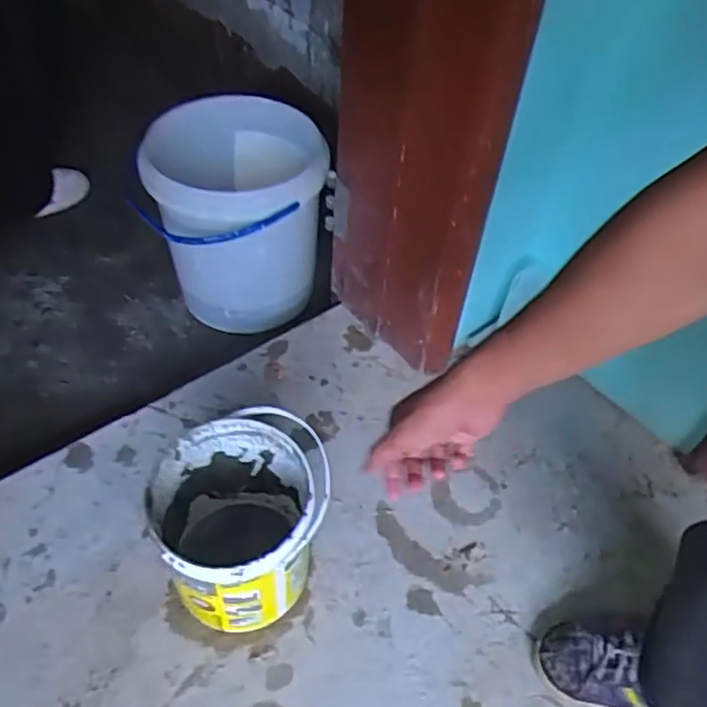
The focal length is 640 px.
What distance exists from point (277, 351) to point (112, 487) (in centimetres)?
32.2

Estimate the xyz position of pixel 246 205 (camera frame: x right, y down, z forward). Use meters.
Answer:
(-0.160, -0.220, 0.961)

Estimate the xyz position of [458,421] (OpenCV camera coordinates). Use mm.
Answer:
(83, 54, 510)

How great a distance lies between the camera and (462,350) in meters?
1.072

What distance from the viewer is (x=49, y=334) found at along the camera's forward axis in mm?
1172

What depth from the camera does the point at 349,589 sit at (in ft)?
2.672

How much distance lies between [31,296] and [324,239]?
590mm

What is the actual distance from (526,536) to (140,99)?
132.2 centimetres

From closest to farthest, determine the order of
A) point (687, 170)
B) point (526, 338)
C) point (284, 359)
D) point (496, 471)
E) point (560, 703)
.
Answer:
point (687, 170)
point (526, 338)
point (560, 703)
point (496, 471)
point (284, 359)

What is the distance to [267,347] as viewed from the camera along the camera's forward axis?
105.6 cm

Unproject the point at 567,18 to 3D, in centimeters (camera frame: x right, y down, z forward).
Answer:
(24.3, -37.9, 73.0)

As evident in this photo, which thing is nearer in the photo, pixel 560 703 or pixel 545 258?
pixel 560 703

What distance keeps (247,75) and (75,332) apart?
0.701 meters

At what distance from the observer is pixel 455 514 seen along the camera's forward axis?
880 millimetres

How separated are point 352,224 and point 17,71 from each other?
3.310 ft

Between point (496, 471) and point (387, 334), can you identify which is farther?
point (387, 334)

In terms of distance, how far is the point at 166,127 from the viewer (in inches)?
45.06

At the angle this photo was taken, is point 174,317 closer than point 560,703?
No

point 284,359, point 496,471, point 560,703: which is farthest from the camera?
point 284,359

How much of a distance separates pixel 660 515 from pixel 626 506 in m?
0.046

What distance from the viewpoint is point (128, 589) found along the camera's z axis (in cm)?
79.7

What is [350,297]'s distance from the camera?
1063mm

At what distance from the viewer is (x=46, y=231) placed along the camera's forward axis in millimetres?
1346
